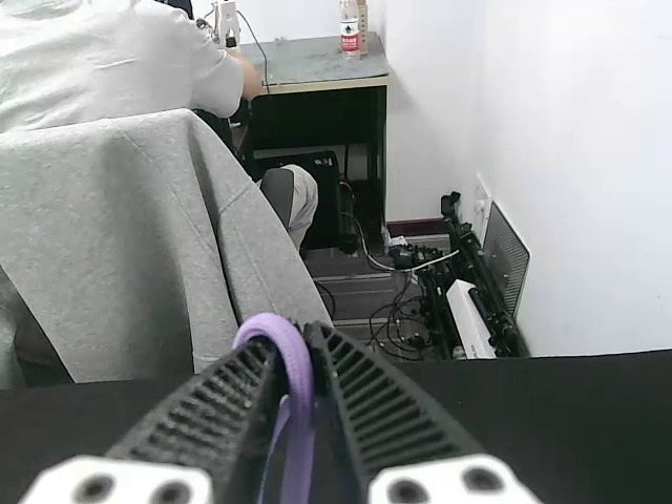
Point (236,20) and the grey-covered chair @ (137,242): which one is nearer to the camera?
the grey-covered chair @ (137,242)
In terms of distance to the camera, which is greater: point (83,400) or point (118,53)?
point (118,53)
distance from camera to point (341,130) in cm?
177.0cm
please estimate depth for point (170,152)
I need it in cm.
54.1cm
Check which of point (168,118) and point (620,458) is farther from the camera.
point (168,118)
